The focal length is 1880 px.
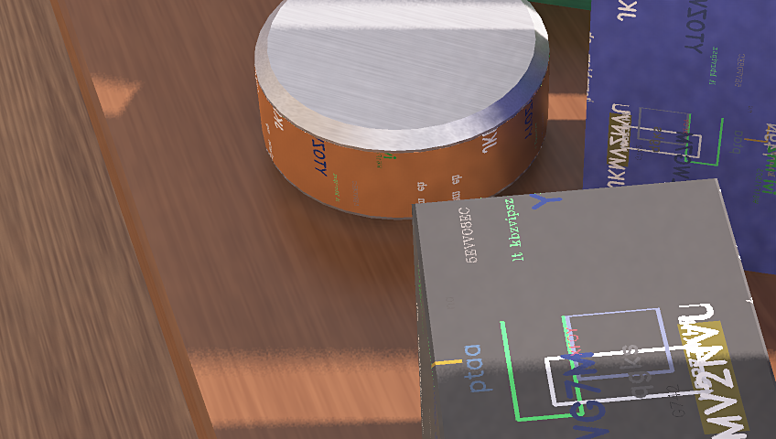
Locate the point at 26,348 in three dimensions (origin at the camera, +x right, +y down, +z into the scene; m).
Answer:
(-0.263, 0.094, 1.371)

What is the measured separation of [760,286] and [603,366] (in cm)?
14.2

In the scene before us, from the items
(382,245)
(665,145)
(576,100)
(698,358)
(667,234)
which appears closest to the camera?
(698,358)

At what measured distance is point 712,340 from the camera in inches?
15.29

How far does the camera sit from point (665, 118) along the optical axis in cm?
48.4

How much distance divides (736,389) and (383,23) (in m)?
0.201

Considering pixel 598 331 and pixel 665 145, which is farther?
pixel 665 145

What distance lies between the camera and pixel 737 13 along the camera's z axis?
1.492ft

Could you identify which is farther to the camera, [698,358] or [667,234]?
[667,234]

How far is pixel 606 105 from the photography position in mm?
486

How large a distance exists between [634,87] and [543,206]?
7.5 cm

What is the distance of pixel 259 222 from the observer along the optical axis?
21.20 inches

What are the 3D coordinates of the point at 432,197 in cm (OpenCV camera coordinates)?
(1.2, -0.6, 52.6)

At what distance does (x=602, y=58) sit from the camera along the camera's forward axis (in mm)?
475

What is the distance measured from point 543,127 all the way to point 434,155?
0.151 ft

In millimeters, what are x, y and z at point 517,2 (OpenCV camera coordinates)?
(38, -63, 548)

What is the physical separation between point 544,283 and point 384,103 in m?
0.131

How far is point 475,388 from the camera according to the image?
1.254 ft

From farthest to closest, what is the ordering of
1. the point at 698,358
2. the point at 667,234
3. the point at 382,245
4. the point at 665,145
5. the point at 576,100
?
the point at 576,100, the point at 382,245, the point at 665,145, the point at 667,234, the point at 698,358

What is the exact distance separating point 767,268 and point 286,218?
136mm

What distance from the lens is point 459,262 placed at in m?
0.407

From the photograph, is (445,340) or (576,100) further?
(576,100)

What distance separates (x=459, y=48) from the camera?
0.534 metres
